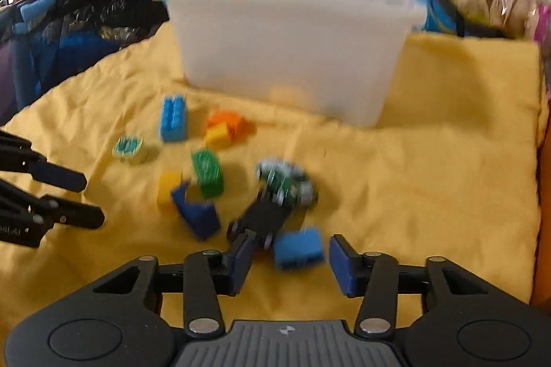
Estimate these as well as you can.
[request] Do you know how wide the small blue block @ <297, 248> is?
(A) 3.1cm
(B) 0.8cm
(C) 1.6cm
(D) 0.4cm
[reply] A
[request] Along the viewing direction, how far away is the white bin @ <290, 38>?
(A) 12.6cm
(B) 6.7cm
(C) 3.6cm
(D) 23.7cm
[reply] D
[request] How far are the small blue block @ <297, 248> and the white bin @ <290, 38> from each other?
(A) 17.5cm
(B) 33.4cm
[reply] A
